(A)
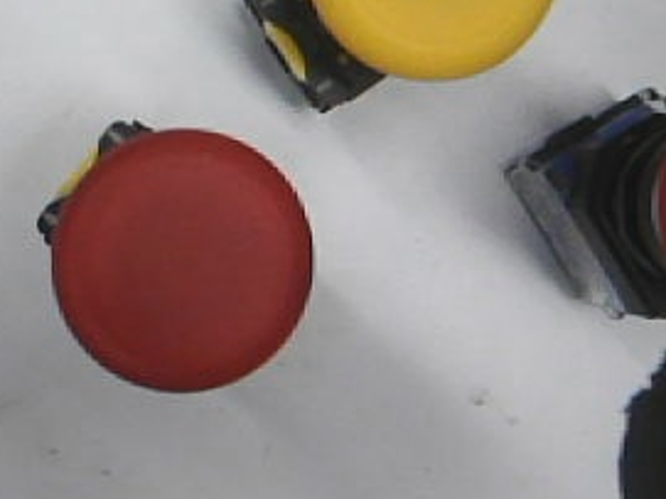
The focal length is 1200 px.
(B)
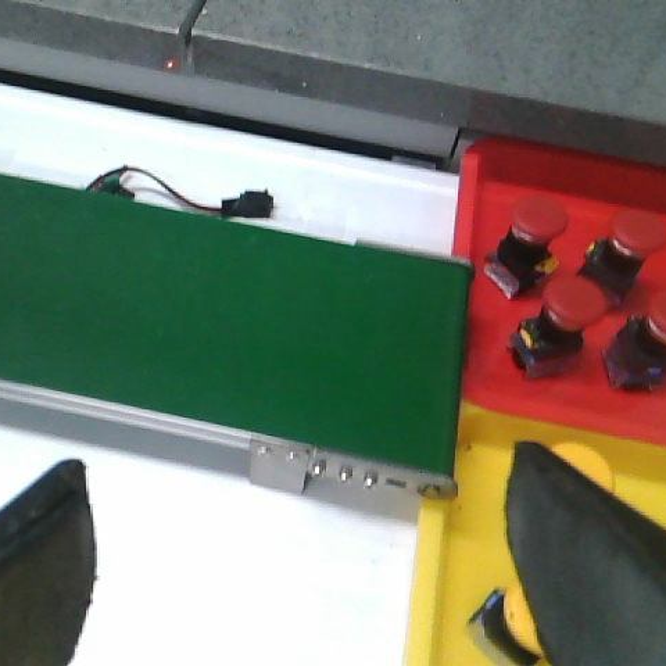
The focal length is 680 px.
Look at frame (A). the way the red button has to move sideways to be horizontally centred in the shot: right.
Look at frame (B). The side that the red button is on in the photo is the right.
